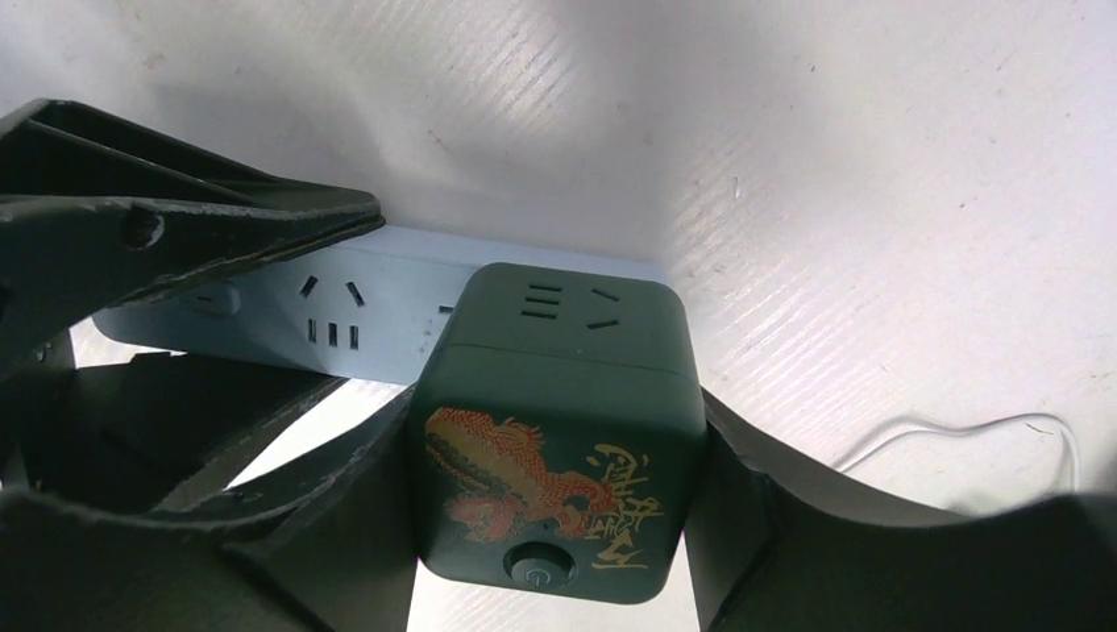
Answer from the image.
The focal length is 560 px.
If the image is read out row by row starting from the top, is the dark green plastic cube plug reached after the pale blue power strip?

yes

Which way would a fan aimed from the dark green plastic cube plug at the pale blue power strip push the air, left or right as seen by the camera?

left

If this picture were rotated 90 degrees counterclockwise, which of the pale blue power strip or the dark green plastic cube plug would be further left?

the pale blue power strip

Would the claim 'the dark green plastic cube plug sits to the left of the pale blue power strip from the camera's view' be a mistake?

yes

